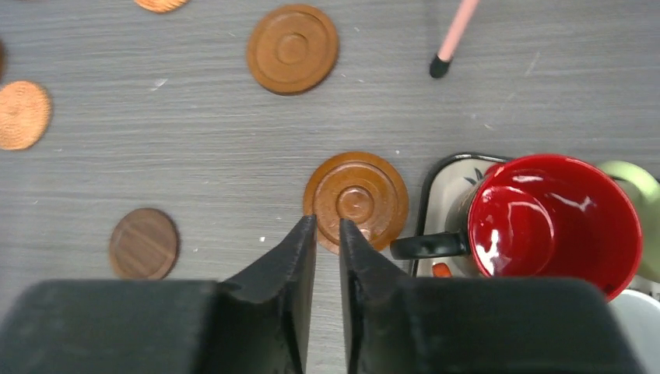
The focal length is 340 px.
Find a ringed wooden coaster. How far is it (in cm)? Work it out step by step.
Location: (356, 191)
Opposite edges: (304, 205), (408, 198)
Apparent size = √((408 - 304)² + (205 - 198)²) = 104 px
True size ≈ 10.9 cm
Depth = focal length × true size / apparent size = 340 × 10.9 / 104 = 35.6 cm
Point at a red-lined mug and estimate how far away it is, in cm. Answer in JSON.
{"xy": [544, 221], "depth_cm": 30.8}
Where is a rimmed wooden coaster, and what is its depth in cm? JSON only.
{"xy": [145, 235], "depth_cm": 38.9}
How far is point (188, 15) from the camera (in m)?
0.431
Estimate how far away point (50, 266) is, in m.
0.411
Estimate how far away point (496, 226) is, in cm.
32.1
